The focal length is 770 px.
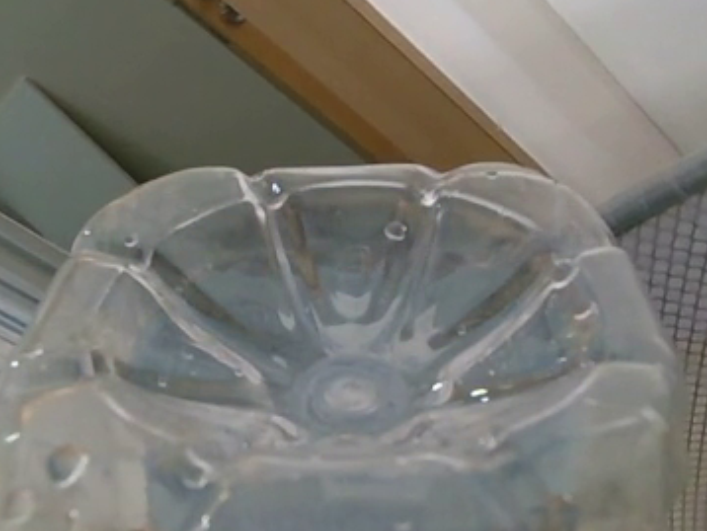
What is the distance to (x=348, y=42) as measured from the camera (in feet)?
1.216

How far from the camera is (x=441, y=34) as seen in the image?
36.6cm

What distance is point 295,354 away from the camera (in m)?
0.104

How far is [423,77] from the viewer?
38.0 centimetres

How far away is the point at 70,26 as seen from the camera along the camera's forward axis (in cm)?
190.5

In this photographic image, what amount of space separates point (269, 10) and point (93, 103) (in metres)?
1.967

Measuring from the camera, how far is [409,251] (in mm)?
110

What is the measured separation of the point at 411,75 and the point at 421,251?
285 mm

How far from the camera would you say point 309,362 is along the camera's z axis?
104 mm

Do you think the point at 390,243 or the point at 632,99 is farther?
the point at 632,99

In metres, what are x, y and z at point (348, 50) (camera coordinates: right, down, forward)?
(-0.002, -0.105, 0.374)

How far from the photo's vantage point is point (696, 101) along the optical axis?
0.370m

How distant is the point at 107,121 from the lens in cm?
222.7

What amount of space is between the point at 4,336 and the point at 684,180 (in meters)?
0.394

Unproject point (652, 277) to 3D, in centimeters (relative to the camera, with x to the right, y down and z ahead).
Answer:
(6.4, 0.2, 16.4)

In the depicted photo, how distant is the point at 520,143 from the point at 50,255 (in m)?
0.280

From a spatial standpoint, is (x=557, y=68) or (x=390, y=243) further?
(x=557, y=68)

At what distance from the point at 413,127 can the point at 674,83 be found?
0.422 ft

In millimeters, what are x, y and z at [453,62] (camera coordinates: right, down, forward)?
(49, -100, 378)

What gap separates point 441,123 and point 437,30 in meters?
0.052
